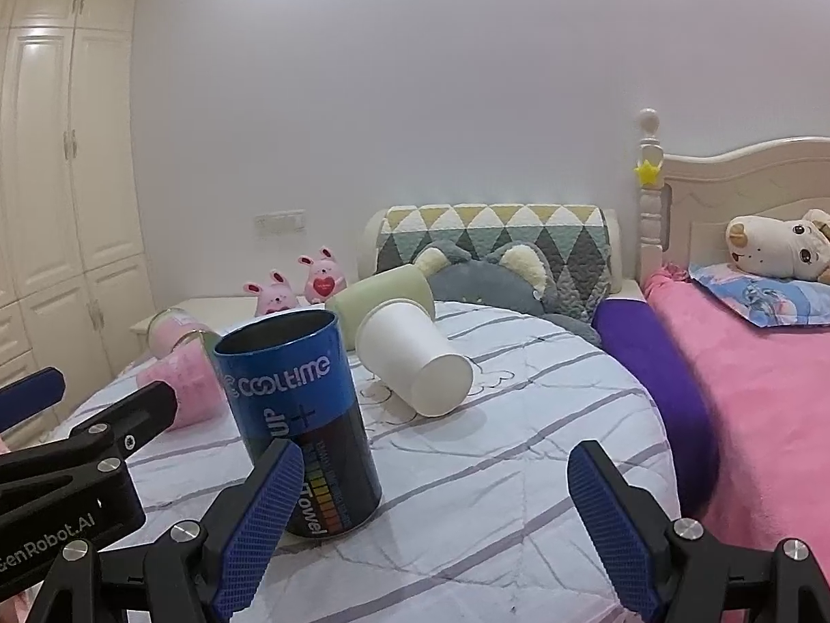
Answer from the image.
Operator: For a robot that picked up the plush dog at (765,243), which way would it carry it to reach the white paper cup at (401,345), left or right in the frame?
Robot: Left.
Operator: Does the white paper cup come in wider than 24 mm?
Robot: Yes.
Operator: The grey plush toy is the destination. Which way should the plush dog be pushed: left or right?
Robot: Left.
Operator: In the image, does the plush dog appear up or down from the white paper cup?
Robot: Up.
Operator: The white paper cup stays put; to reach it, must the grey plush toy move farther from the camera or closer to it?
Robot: Closer.
